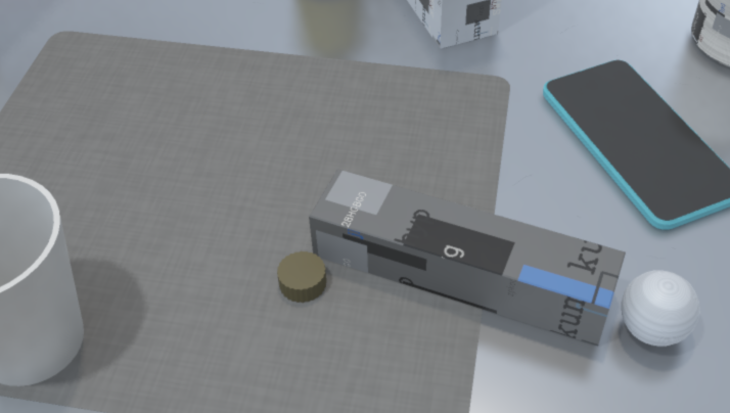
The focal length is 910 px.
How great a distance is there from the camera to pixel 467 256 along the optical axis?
518 millimetres

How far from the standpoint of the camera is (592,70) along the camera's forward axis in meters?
0.670

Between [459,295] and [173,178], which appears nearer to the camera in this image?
[459,295]

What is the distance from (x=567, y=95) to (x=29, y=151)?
38.4cm

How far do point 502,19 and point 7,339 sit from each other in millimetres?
447

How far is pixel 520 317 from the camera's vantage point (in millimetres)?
530

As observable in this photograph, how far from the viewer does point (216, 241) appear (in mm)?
581

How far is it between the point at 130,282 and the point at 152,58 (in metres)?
0.216

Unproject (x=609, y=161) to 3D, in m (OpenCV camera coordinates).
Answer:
(0.165, -0.031, 0.608)

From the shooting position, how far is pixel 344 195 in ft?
1.808

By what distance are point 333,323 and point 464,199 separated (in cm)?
12.8

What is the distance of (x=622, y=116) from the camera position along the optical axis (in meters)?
0.636

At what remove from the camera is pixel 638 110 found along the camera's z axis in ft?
2.097

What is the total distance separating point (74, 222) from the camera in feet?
1.952

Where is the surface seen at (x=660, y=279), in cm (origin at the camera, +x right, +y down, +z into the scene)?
(16.4, 4.1, 50.0)

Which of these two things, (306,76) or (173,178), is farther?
(306,76)
